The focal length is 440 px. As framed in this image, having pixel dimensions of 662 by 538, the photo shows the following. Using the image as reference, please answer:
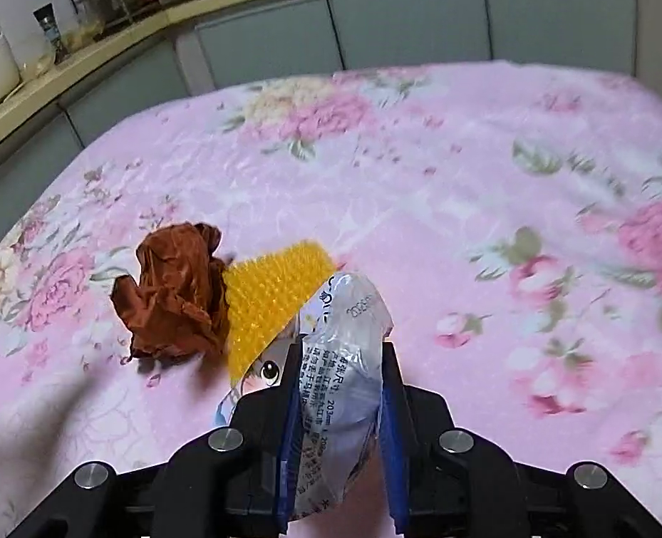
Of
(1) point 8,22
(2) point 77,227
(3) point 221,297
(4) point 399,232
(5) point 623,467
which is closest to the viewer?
(5) point 623,467

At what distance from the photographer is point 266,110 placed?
1.367 ft

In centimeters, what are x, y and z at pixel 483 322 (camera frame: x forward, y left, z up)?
(19.1, -6.9, -2.5)

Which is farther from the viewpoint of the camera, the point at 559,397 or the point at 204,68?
the point at 204,68

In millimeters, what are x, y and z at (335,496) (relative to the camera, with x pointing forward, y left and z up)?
(112, -1, -64)

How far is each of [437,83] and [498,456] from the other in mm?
380

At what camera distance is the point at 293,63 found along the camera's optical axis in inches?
39.97

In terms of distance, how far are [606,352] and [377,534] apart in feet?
0.39

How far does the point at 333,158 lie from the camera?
325 mm

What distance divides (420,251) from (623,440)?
14.2cm

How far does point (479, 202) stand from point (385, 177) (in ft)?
0.23

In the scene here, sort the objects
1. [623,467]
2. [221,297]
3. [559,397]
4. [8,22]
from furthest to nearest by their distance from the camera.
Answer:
[8,22] → [221,297] → [559,397] → [623,467]

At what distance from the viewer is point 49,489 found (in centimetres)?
17.1

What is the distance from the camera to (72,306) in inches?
10.76

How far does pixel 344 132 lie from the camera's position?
1.147 ft

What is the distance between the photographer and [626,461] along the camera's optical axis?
12.4 cm

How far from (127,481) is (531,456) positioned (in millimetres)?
136

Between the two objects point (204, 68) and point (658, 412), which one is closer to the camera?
point (658, 412)

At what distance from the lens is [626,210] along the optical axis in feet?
0.70

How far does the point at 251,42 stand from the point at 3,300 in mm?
913

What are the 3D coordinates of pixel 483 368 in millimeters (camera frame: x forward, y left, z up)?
(175, -64, -42)

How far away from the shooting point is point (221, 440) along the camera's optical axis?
0.254 ft
